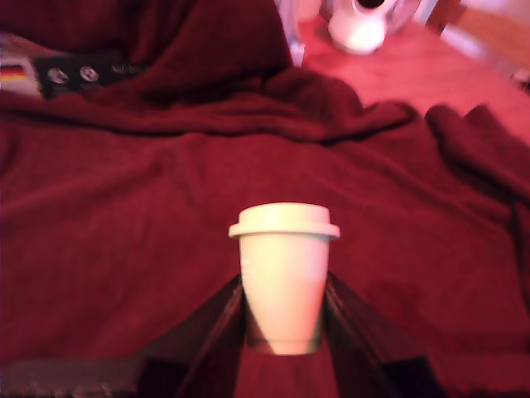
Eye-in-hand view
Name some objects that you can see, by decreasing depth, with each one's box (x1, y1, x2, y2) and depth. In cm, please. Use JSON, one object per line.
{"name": "white mug", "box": [328, 0, 398, 55], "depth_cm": 51.0}
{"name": "dark red cloth", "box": [0, 0, 530, 391], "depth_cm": 28.8}

